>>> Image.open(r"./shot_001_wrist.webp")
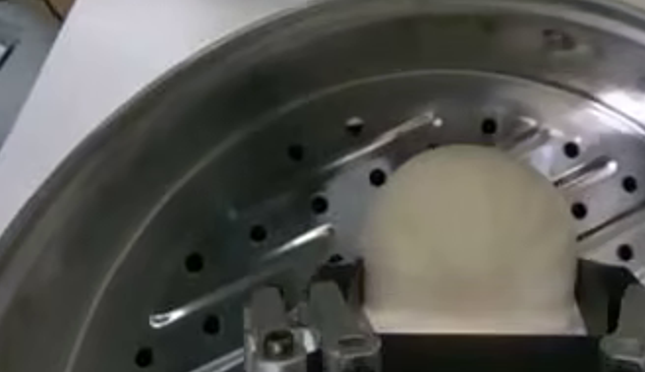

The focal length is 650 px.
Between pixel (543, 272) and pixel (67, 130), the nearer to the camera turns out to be pixel (543, 272).
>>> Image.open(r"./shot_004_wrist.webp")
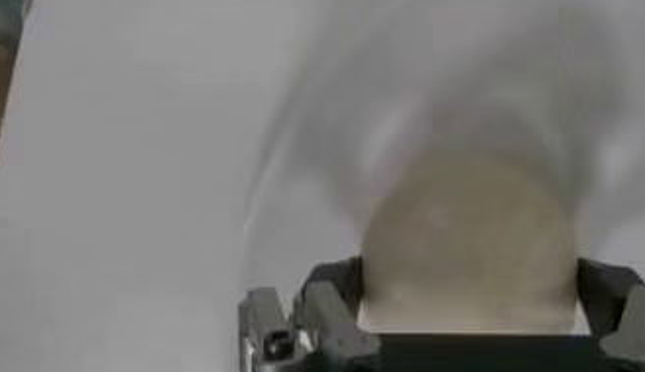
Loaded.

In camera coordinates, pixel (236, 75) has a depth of 26 centimeters.
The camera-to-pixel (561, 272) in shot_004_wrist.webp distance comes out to 22 centimeters.
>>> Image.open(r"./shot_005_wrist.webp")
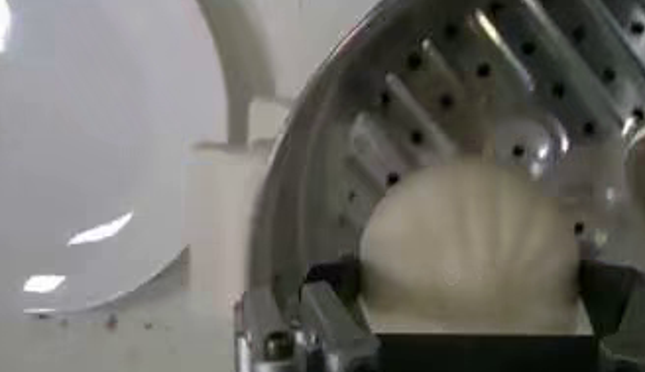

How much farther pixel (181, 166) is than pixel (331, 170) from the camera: 16 centimeters.
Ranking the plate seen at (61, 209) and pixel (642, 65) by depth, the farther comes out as the plate seen at (61, 209).
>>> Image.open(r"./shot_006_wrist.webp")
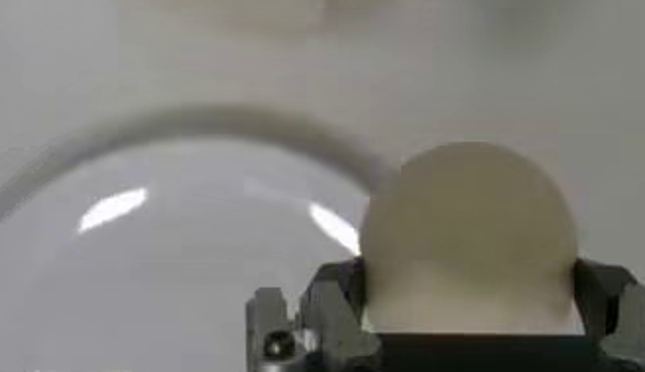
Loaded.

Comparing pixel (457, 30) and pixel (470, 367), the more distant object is pixel (457, 30).
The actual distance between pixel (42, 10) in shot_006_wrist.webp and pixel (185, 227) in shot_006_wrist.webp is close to 17 centimeters.
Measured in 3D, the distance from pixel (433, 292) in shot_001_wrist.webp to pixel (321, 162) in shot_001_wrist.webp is 7 centimeters.
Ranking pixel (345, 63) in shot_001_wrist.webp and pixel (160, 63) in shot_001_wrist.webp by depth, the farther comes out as pixel (160, 63) in shot_001_wrist.webp.
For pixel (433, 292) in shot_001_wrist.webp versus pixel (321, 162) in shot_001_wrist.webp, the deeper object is pixel (321, 162) in shot_001_wrist.webp.
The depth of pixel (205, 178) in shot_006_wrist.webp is 43 centimeters.
